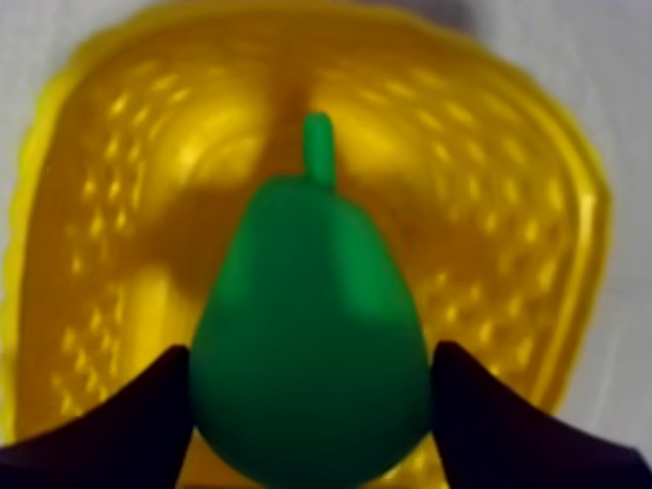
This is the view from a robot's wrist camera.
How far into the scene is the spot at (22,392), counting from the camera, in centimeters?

I'd say 12.0 centimeters.

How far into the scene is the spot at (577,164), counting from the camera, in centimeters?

The depth is 15.2 centimeters.

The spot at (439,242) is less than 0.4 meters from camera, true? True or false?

true

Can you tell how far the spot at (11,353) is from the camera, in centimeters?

11.4 centimeters.

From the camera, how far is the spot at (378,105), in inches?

Its depth is about 8.1 inches.

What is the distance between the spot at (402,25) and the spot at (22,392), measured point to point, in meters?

~0.147 meters

